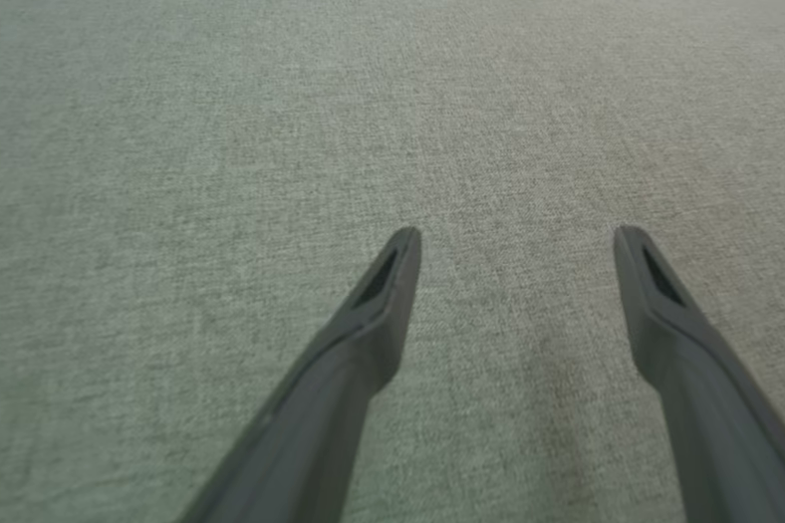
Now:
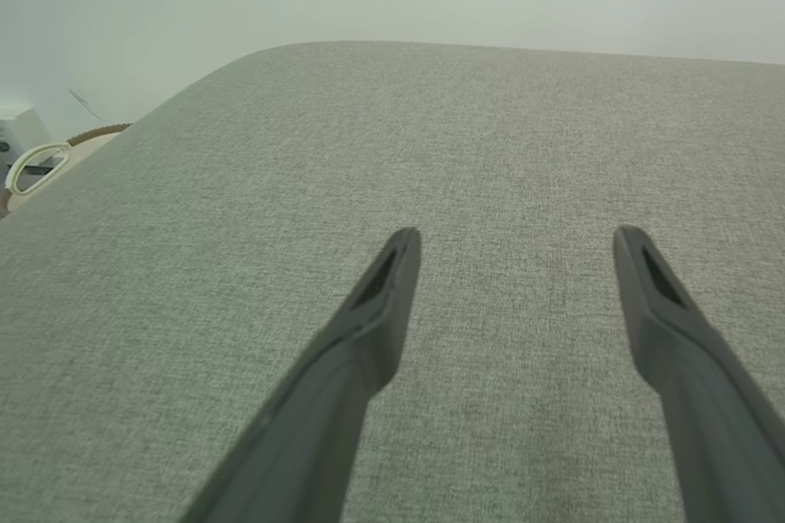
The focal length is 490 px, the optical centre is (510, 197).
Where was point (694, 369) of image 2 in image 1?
on the gripper
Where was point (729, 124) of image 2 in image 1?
[415, 56]
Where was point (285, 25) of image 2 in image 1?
out of view
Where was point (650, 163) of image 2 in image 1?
[272, 135]
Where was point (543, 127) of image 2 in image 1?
[104, 91]
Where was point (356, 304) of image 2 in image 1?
on the gripper
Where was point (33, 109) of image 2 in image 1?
out of view
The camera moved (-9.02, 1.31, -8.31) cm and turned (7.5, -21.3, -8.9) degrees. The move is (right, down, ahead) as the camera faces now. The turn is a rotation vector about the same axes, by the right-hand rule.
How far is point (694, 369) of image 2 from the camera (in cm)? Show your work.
Match in image 1: it moves with the camera, so can't triangulate
Depth by eye ≈ 7.0 cm
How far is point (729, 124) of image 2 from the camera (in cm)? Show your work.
Match in image 1: (415, 56)
Lens distortion: small
Corrected for the turn = (415, 56) rotated by (-7.5, 21.3, 8.9) degrees = (617, 125)
Parallax in x = 617 − 729 = -112 px
Pixels from centre = 617 − 510 = 107 px
Depth = (focal length × move right − pixels from centre × move ahead) ÷ parallax = (490 × (-9.02) − 107 × (-8.31)) ÷ (-112) = (-4419.8 − (-889.17)) ÷ (-112) = -3530.63 ÷ (-112) = 31.5 cm
